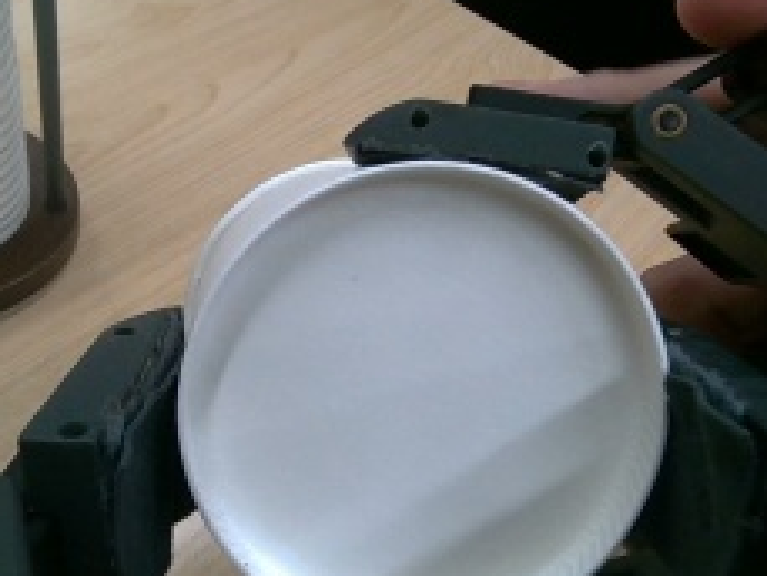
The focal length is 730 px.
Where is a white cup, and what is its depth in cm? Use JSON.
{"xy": [423, 396], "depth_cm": 8.6}
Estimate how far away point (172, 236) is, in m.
0.287
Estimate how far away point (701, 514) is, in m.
0.078
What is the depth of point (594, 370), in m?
0.087
